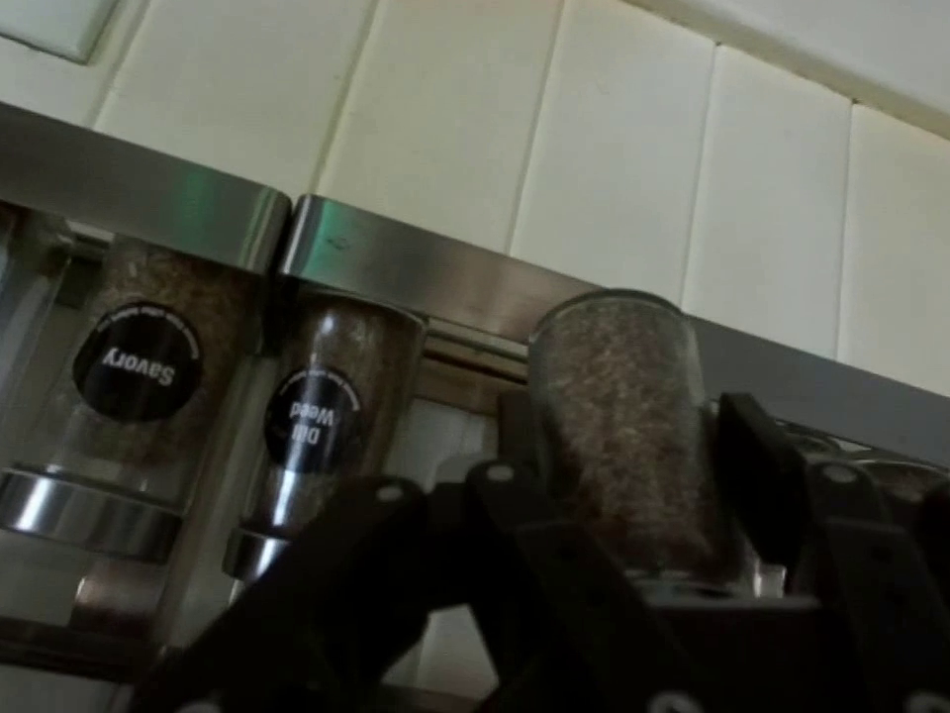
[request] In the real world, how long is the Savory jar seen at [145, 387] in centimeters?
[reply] Roughly 7.6 cm
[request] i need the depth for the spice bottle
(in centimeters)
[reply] Roughly 15.2 cm
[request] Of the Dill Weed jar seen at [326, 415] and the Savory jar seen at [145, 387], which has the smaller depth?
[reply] The Savory jar
